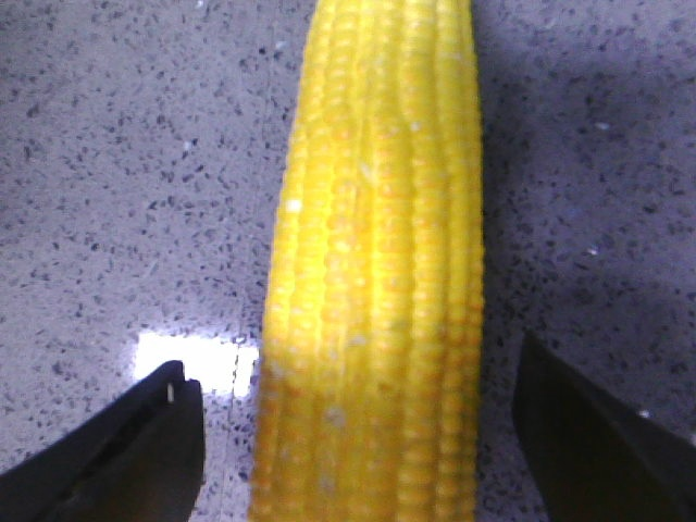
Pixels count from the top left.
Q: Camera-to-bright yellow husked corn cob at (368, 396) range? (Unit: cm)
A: 10.6 centimetres from the camera.
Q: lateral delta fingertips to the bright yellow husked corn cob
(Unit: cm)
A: Estimate: 0.2 centimetres right.
